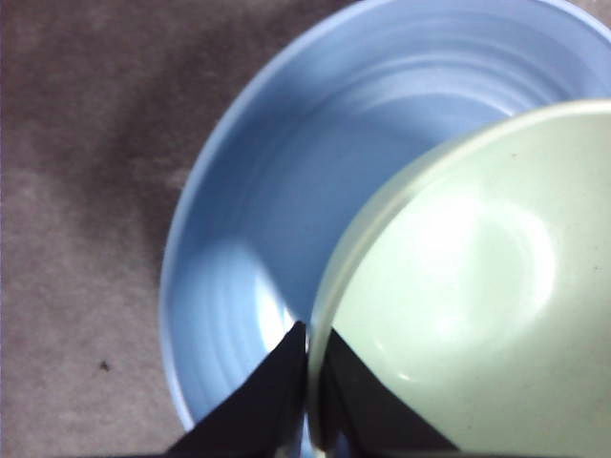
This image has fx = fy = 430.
Q1. What depth does the camera see pixel <251, 24> at? (Unit: centimetres) Digits only.
A1. 14.1

Q2. Give a pixel on the green bowl, and its distance along the optical axis in centimetres.
A2. <468, 287>, 17.2 centimetres

Q3. Is the blue plate at pixel <287, 182> less than 23 centimetres away from where the picture was taken? True or false?
A3. True.

